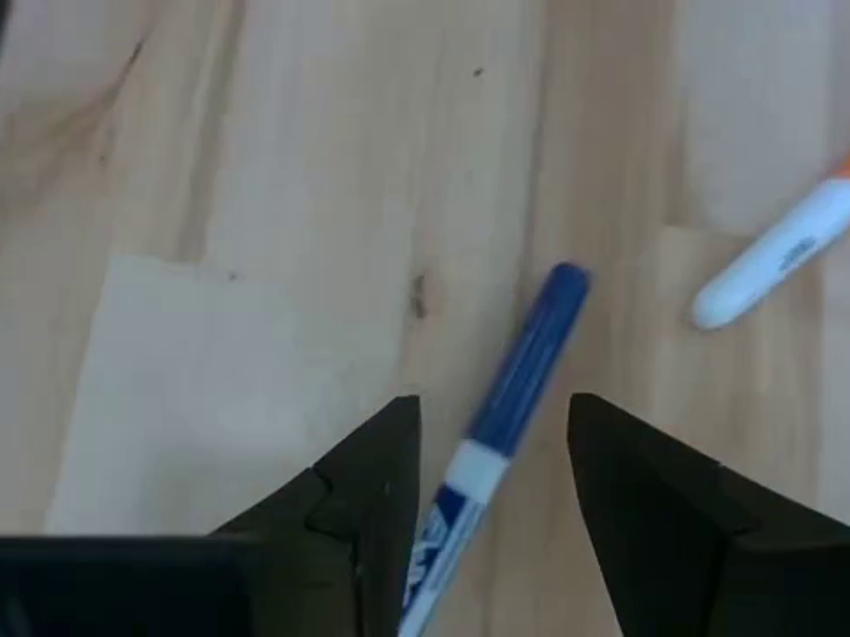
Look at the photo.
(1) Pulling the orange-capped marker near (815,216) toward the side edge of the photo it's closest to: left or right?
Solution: Right
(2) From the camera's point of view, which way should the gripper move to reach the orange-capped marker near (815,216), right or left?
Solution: Right
